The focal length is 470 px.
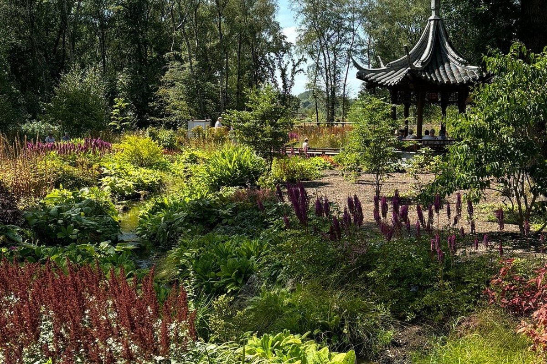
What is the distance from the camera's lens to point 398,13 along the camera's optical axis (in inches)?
1506

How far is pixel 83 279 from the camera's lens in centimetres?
253

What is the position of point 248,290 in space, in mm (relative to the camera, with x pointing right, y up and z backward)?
(-243, -1058, -4605)

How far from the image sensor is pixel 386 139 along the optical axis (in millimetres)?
8359

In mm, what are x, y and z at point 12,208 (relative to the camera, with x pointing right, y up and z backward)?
(-3386, -341, -6125)

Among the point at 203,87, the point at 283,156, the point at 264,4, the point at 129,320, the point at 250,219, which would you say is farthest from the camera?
the point at 264,4

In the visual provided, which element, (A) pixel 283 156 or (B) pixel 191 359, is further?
(A) pixel 283 156

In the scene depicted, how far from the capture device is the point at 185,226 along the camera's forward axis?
7.19 m

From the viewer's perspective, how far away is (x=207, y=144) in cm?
1567

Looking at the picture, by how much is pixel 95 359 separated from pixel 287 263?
2.71 m

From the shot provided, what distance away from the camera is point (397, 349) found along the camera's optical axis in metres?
3.53

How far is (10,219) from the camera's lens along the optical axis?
5.99 metres

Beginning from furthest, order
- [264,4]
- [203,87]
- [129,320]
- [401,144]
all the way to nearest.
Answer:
[264,4] > [203,87] > [401,144] > [129,320]

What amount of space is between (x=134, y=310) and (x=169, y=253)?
165 inches

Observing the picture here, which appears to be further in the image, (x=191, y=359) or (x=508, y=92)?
(x=508, y=92)

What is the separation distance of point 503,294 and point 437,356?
68 centimetres

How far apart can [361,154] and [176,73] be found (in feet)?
83.2

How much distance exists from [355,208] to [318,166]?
30.9ft

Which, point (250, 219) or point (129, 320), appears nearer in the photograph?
point (129, 320)

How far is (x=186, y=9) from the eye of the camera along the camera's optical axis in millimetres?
33344

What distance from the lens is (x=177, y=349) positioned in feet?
7.55

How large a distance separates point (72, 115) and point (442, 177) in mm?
17588

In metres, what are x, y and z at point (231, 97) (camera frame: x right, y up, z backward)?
(-3.80, 7.71, -42.97)
